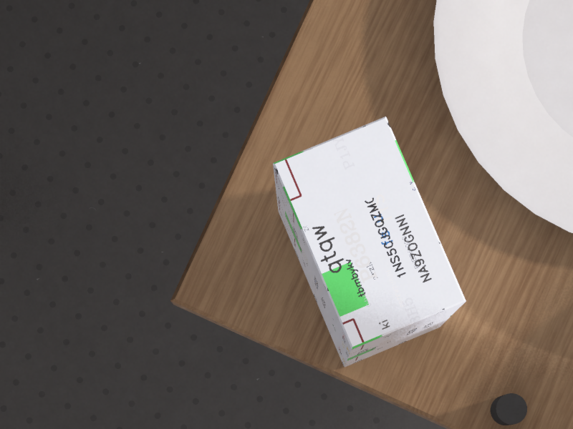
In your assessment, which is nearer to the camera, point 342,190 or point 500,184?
point 342,190

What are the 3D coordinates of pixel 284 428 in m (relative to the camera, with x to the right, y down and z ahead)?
(-0.002, 0.204, 1.766)

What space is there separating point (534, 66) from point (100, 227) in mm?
847

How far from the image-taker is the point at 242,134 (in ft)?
5.92

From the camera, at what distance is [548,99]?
1009 mm

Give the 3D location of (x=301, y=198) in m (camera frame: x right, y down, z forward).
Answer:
(0.007, -0.007, 0.839)

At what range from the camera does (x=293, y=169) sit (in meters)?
0.84

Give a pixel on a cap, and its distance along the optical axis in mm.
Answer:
[508,409], 961 mm

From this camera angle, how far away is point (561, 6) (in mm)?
1016

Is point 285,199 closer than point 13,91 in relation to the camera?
Yes

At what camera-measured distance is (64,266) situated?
1.79 metres

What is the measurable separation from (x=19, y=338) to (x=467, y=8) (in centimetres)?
88.3

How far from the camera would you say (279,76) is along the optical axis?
1.02 meters

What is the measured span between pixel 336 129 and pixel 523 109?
101 mm

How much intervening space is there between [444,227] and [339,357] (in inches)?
3.54

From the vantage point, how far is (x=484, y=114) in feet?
3.27

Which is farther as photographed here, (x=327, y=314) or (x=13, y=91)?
(x=13, y=91)

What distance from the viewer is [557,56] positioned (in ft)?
3.32
